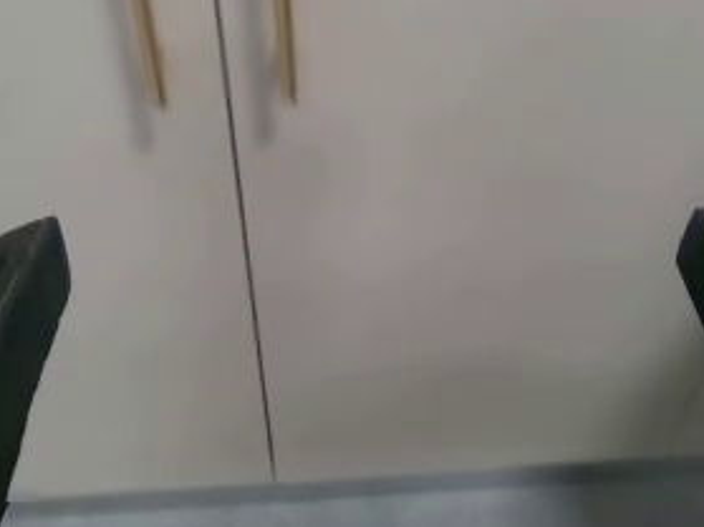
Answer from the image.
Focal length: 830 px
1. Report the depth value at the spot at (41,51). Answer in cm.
48.0 cm
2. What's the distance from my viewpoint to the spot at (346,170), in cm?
56.5 cm
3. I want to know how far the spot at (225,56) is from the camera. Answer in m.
0.497 m
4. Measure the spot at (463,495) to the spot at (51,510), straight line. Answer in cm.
45.3 cm
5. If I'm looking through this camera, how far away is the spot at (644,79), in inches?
21.5 in
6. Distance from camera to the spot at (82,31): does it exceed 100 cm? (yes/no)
no
